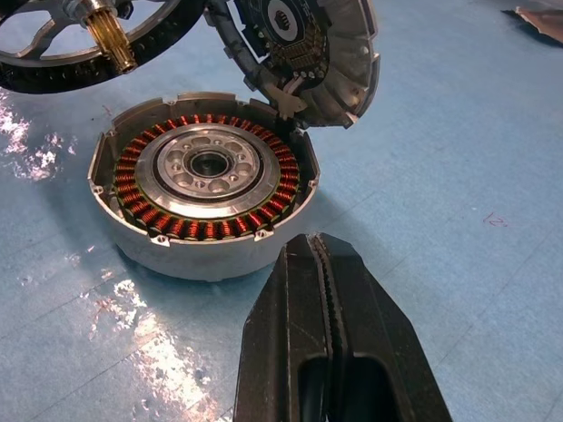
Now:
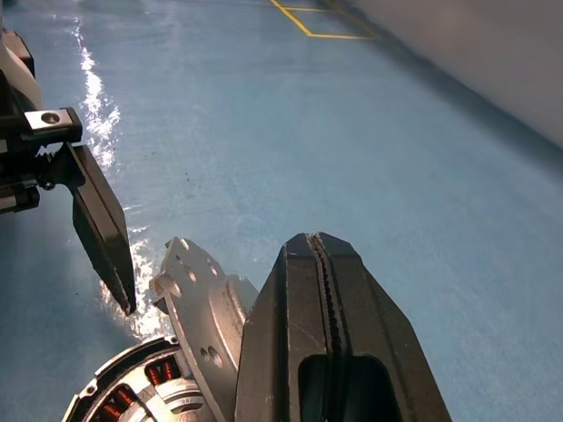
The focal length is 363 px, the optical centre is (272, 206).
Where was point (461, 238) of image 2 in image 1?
[387, 38]
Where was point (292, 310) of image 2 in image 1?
on the gripper
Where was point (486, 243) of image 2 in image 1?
[408, 38]
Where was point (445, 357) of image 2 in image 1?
[390, 111]
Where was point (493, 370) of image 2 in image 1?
[428, 112]
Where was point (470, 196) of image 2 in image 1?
[388, 8]
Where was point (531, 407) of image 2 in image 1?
[459, 126]
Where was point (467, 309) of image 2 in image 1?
[401, 81]
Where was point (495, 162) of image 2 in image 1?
out of view
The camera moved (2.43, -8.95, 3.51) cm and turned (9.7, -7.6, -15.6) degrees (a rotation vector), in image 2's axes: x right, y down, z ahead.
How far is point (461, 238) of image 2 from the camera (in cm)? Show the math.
Match in image 1: (387, 38)
Lens distortion: small
Without the rotation = (387, 38) rotated by (-9.7, 7.6, 15.6) degrees = (468, 142)
Shift in y = 142 − 238 = -96 px
Pixels from centre = 142 − 206 = -64 px
Depth = (focal length × move down − pixels from centre × move ahead) / shift = (363 × (-8.95) − (-64) × 3.51) / (-96) = (-3248.85 − (-224.64)) / (-96) = -3024.21 / (-96) = 31.5 cm
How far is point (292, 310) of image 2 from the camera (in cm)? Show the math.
Match in image 1: it moves with the camera, so can't triangulate
Depth ≈ 6.7 cm
